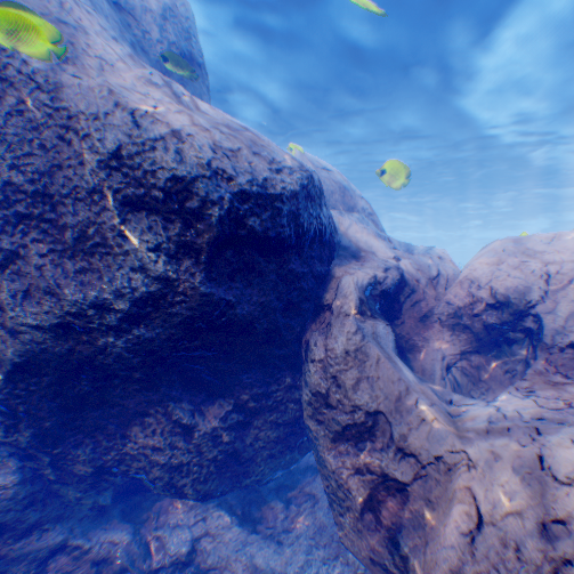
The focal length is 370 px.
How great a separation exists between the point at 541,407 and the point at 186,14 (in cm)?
957

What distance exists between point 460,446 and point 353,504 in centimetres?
162

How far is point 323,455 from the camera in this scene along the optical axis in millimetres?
4776

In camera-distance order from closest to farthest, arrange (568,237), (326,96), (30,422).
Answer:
(30,422) < (568,237) < (326,96)

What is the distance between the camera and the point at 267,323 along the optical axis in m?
4.83

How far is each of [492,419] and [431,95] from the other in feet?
43.9

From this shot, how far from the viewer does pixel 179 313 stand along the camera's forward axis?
4118mm

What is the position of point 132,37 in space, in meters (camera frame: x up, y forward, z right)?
(4.36, 7.10, -2.67)

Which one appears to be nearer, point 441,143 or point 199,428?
point 199,428

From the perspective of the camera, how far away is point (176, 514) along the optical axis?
6.04m

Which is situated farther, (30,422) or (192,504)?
(192,504)

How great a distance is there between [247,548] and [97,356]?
13.6ft

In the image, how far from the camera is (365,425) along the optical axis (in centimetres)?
453

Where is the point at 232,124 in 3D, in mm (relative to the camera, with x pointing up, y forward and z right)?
(1967, 4755, -648)

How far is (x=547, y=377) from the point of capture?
4.32 m

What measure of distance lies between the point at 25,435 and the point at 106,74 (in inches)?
170

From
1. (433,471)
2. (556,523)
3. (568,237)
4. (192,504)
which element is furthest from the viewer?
(192,504)

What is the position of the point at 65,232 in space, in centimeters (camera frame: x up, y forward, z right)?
(53, 394, -221)

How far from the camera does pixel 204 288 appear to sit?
4082 millimetres

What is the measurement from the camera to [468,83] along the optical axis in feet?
42.2

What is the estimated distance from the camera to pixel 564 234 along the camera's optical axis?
18.8 ft

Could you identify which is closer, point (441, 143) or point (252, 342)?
point (252, 342)

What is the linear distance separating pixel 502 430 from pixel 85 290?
4.68 metres
